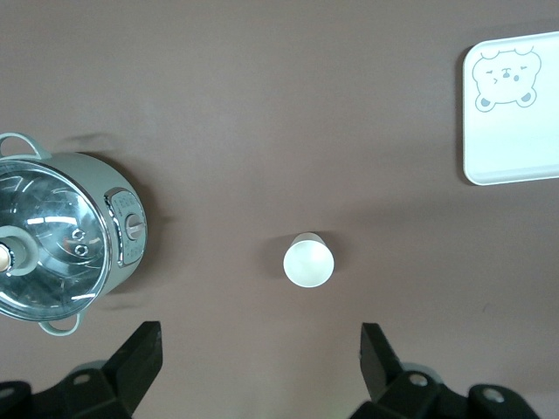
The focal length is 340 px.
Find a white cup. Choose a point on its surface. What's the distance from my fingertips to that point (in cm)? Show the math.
Where the fingertips would meet: pixel (261, 341), depth: about 16.4 cm
White cup: pixel (307, 261), depth: about 51.3 cm
Forward = object depth - fingertip depth = 51.3 - 16.4 = 34.9 cm
Right of the fingertips: about 4.9 cm
Down from the fingertips: about 1.1 cm
Distance = sqrt(forward^2 + right^2 + down^2) = sqrt(34.9^2 + 4.9^2 + 1.1^2) = 35.3 cm
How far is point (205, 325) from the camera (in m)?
0.644
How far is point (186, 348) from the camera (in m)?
0.656
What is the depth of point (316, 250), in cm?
50.9
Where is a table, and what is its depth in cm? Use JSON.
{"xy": [263, 105], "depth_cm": 55.5}
